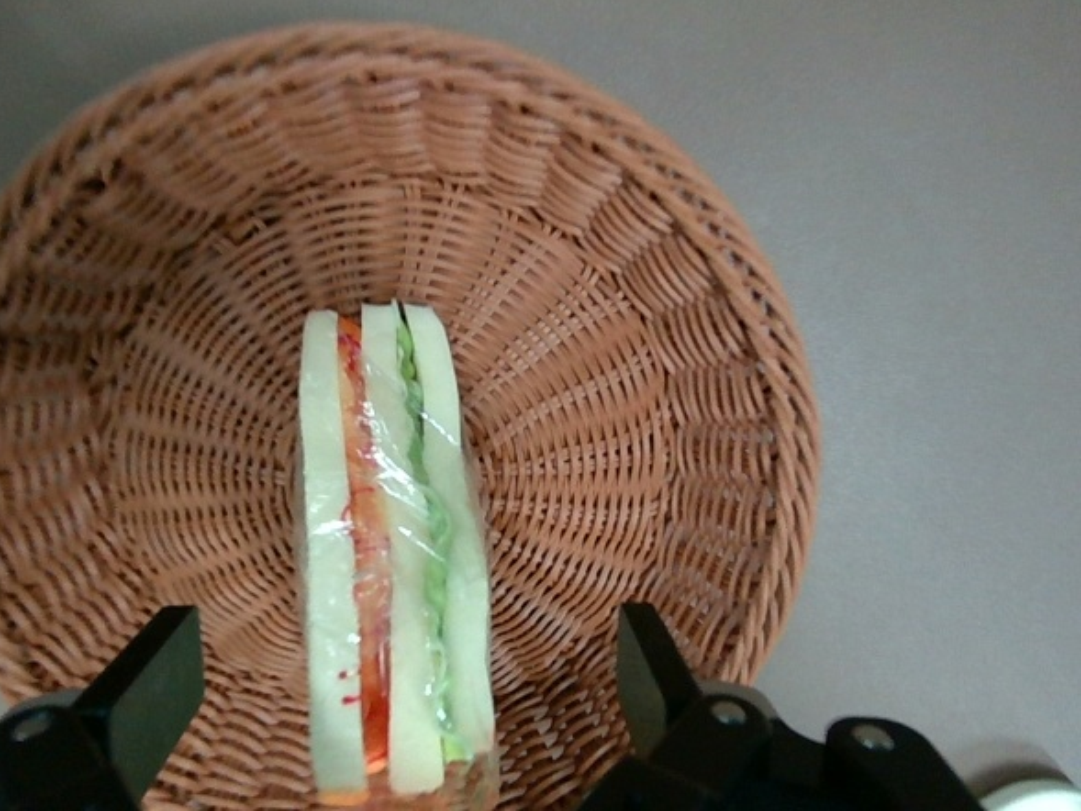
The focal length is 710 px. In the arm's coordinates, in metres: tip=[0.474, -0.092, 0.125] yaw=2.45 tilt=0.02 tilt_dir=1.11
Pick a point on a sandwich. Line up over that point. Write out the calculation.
Sandwich: at (390, 540)
Spot straight below the gripper: (452, 552)
Error right in the picture ≈ -0.017 m
Error up in the picture ≈ 0.004 m
Picture right, in the arm's axes = (cos(yaw), sin(yaw)) = (cos(2.45), sin(2.45)) = (-0.770, 0.638)
Picture up, in the arm's axes = (-sin(yaw), cos(yaw)) = (-0.638, -0.770)
Move = error right · picture right + error up · picture up = -0.017 · (-0.770, 0.638) + 0.004 · (-0.638, -0.770) = (0.011, -0.014) m
Target = tip + move = (0.474, -0.092) + (0.011, -0.014) = (0.485, -0.106) m
Length of the move = √(0.011² + (-0.014)²) = 0.018 m
Lined up to begin with (within 0.02 m)? 0.018 < 0.02, so yes
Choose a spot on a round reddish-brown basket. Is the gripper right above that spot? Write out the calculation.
Round reddish-brown basket: at (276, 177)
Spot straight below the gripper: (452, 552)
Error right in the picture ≈ -0.063 m
Error up in the picture ≈ 0.106 m
Picture right, in the arm's axes = (cos(yaw), sin(yaw)) = (cos(2.45), sin(2.45)) = (-0.770, 0.638)
Picture up, in the arm's axes = (-sin(yaw), cos(yaw)) = (-0.638, -0.770)
Move = error right · picture right + error up · picture up = -0.063 · (-0.770, 0.638) + 0.106 · (-0.638, -0.770) = (-0.019, -0.122) m
Target = tip + move = (0.474, -0.092) + (-0.019, -0.122) = (0.455, -0.214) m
Length of the move = √((-0.019)² + (-0.122)²) = 0.123 m
Lined up (within 0.02 m)? 0.123 ≥ 0.02, so no
